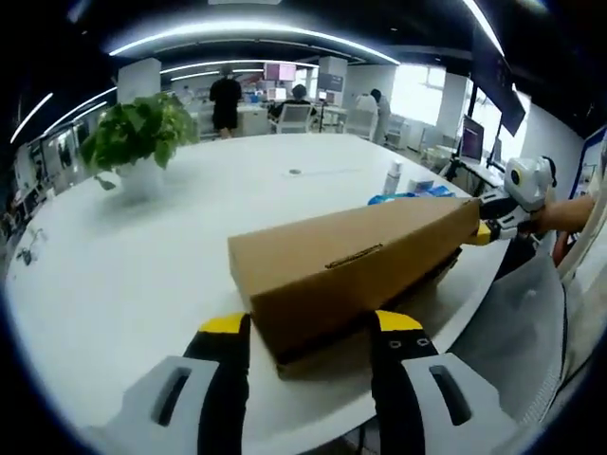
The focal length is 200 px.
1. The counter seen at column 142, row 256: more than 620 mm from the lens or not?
no
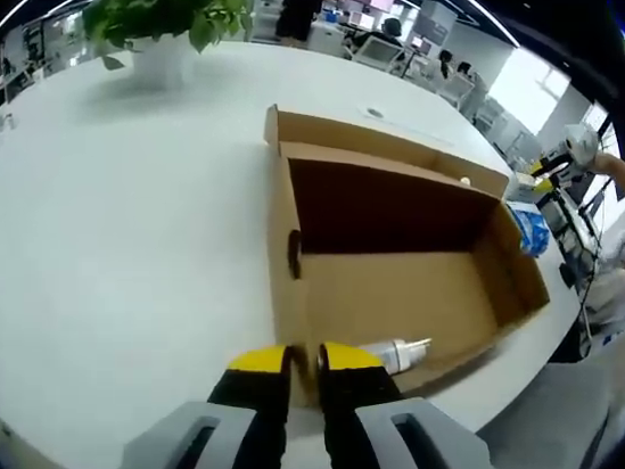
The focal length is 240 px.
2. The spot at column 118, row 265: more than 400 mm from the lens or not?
no
